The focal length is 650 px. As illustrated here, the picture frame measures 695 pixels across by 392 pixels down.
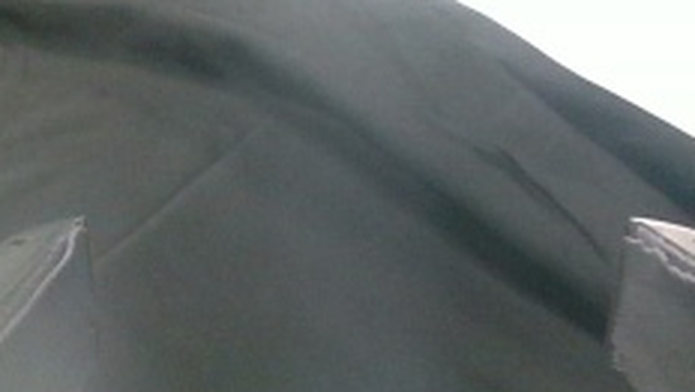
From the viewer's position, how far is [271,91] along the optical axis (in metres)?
0.190

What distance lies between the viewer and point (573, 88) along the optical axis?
181mm

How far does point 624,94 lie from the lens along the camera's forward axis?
189 mm

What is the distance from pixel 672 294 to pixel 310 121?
0.116 m

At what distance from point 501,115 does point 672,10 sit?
7.2 centimetres

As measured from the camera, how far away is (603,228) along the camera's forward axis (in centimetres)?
15.6

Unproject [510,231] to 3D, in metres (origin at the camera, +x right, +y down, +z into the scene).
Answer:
(0.037, 0.008, 0.155)

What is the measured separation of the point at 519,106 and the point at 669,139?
1.46 inches

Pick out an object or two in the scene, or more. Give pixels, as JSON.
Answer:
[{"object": "flat cloth", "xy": [259, 222]}]

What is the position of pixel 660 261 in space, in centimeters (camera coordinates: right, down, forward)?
(3.9, 0.8, 8.6)

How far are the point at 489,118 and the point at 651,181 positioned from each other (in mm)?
43

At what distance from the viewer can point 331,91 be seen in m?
0.186

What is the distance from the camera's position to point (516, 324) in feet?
0.460

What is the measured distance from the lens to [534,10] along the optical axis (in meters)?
0.213

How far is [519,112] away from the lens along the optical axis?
0.180m
